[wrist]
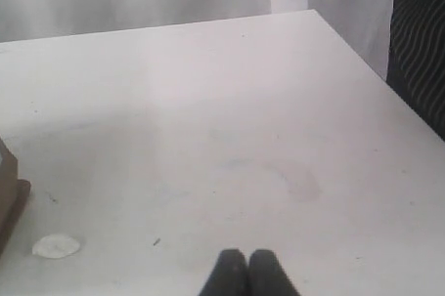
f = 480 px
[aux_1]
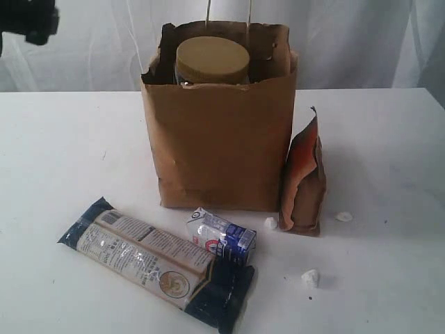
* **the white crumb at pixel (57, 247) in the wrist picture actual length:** 1.4 inches.
